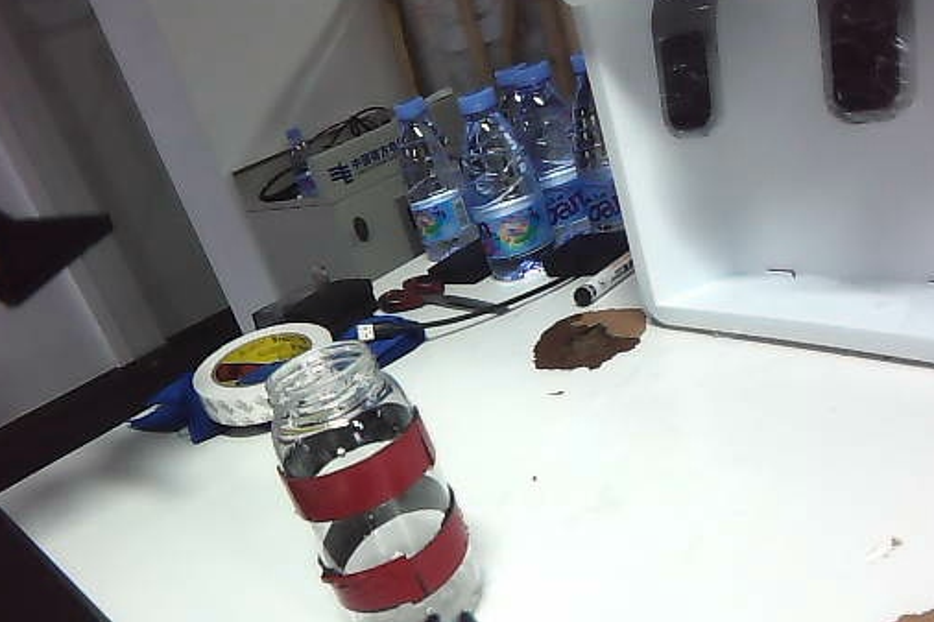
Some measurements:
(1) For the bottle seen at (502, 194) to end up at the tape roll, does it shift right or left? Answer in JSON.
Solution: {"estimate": "left"}
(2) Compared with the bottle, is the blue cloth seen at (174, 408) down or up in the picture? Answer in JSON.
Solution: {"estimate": "down"}
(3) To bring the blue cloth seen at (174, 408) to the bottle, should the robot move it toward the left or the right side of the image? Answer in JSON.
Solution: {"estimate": "right"}
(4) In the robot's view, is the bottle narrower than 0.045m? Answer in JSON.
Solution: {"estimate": false}
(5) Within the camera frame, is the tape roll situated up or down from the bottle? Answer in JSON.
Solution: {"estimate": "down"}
